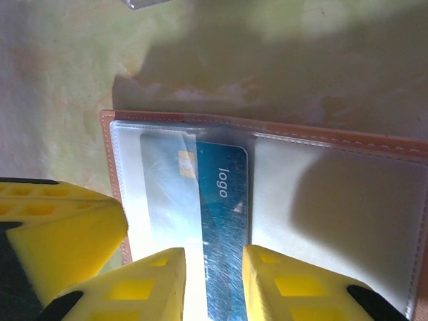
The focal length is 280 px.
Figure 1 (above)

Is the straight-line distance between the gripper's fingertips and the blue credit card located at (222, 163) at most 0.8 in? no
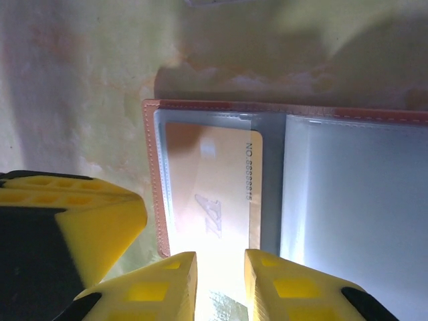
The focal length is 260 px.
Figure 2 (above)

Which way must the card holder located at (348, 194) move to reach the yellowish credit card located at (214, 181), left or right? left
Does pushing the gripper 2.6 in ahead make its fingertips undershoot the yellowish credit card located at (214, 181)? no
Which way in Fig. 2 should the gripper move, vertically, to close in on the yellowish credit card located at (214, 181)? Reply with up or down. up
